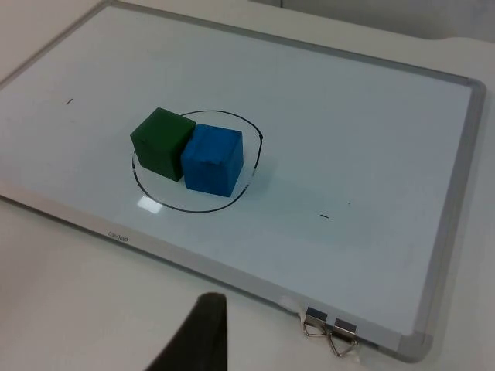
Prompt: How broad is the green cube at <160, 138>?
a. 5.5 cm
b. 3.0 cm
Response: a

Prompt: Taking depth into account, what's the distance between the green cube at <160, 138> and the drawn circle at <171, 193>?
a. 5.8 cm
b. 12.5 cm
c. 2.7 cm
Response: a

